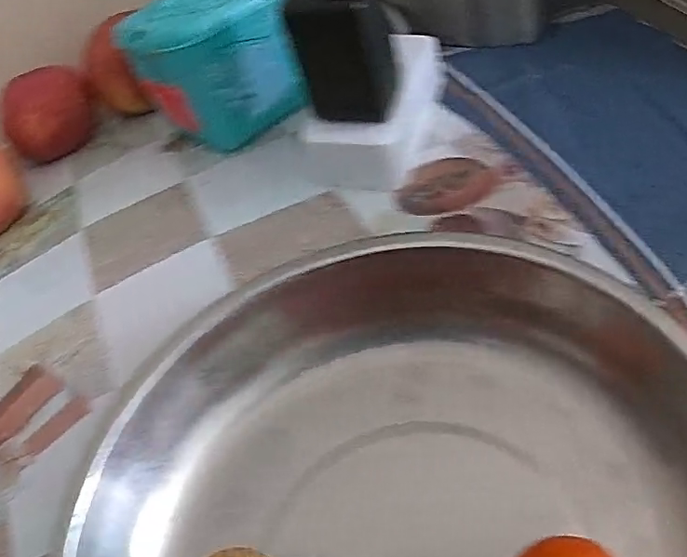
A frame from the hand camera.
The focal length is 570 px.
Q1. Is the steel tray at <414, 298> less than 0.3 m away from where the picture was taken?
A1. yes

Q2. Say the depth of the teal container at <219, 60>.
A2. 28 cm

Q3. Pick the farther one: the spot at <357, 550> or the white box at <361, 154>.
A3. the white box at <361, 154>

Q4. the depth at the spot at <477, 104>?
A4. 32 cm

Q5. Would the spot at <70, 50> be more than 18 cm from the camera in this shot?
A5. yes

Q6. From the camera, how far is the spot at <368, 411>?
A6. 20 cm

